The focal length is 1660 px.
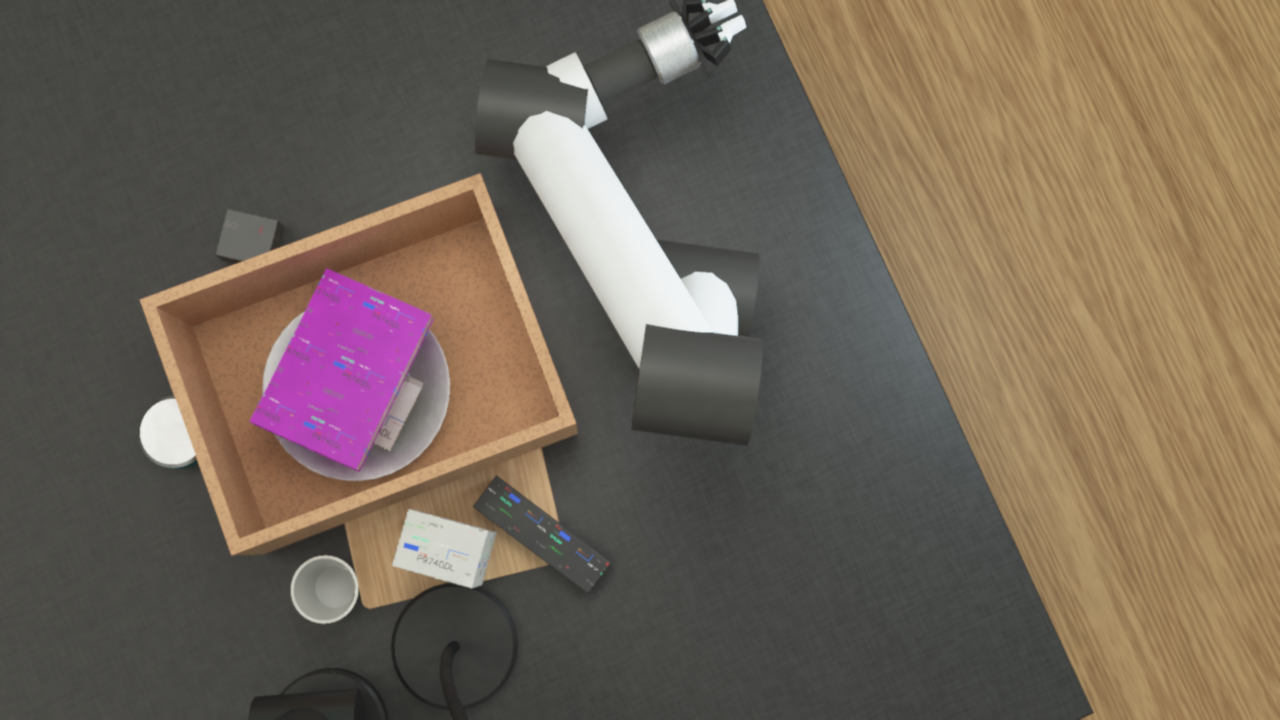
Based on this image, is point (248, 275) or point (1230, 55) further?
point (1230, 55)

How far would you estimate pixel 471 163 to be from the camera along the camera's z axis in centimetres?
202.5

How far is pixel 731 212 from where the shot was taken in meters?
2.027

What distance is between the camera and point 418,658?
76.25 inches

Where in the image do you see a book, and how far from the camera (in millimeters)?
(342, 370), 1874 millimeters

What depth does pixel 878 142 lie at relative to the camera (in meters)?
2.973

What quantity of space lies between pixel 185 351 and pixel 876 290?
82.1cm

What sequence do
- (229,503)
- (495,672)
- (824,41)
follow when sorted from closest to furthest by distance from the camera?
(229,503) → (495,672) → (824,41)

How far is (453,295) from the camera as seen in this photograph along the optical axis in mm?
2004

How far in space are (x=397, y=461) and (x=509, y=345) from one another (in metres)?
0.193

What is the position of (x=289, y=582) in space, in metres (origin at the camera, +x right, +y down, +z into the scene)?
(-0.415, 0.264, 1.963)

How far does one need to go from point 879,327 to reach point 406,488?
0.610 metres

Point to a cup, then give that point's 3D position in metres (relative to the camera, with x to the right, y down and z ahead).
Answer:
[324,589], at (-0.373, 0.271, 1.957)

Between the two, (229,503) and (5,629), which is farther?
(5,629)

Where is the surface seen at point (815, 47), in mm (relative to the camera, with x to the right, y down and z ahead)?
(317, -564, 2989)

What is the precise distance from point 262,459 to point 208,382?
0.365 feet

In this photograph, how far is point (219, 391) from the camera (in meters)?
1.983

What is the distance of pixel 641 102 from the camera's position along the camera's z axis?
6.690ft

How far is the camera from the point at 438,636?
1940mm
